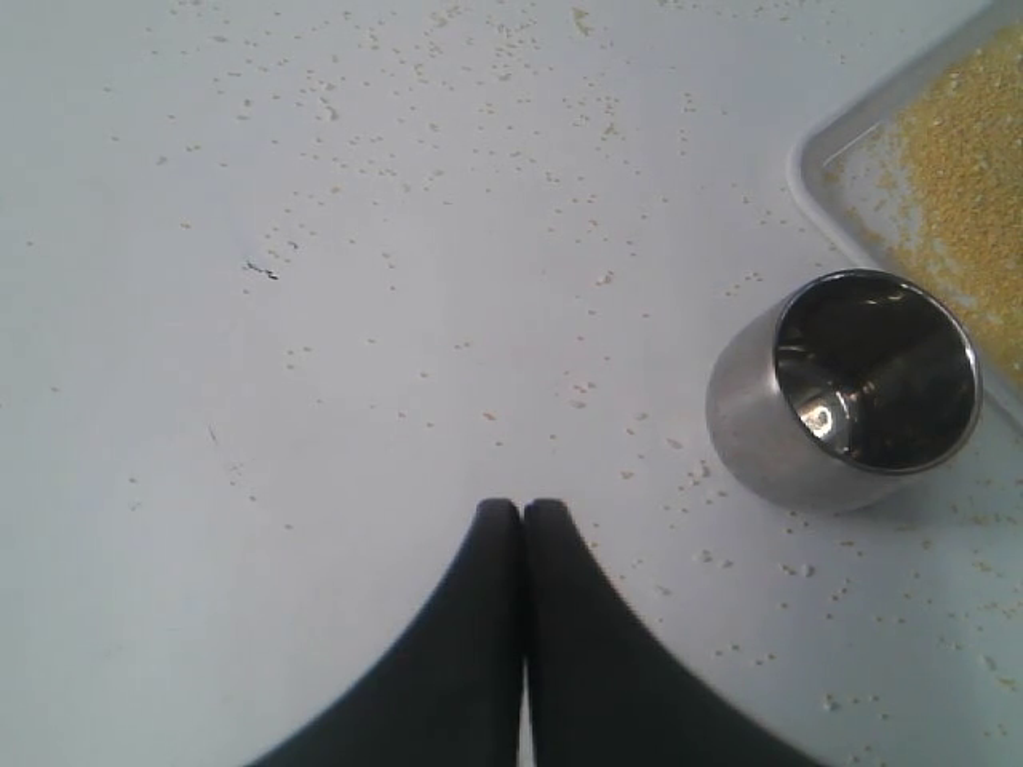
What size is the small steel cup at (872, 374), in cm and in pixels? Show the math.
Real size ≈ 9.4 cm
Edges: (724, 463), (959, 323)
Size in the image = √((959 - 724)² + (463 - 323)²) = 274 px
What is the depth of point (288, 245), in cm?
33.8
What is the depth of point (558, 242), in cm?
35.0
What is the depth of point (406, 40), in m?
0.382
